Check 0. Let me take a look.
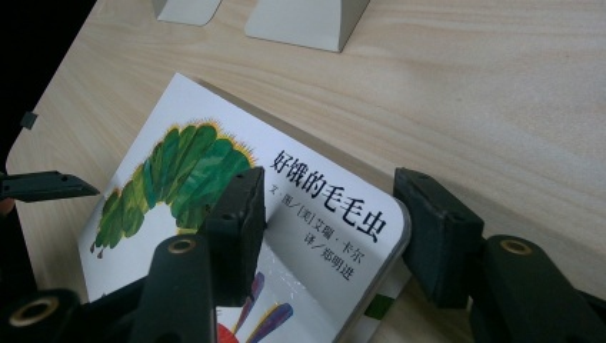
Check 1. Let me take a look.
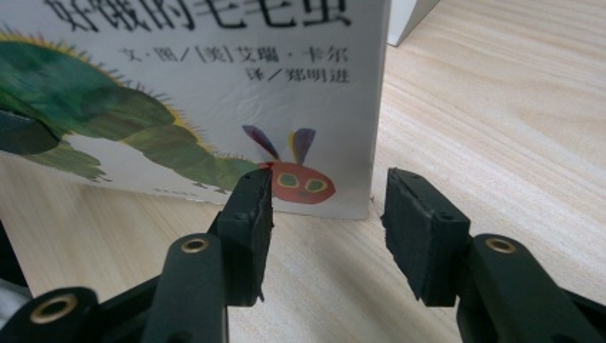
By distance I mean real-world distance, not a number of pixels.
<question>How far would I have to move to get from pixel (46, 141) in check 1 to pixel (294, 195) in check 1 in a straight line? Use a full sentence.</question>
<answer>The straight-line distance between pixel (46, 141) in check 1 and pixel (294, 195) in check 1 is 0.092 metres.</answer>
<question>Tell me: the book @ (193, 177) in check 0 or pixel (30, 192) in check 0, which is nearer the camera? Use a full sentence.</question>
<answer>In the comparison between the book @ (193, 177) in check 0 and pixel (30, 192) in check 0, the closer to the camera is the book @ (193, 177) in check 0.</answer>
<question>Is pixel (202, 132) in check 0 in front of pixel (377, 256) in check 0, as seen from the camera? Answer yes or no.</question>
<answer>No</answer>
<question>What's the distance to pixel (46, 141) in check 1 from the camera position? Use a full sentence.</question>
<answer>The depth of pixel (46, 141) in check 1 is 0.111 metres.</answer>
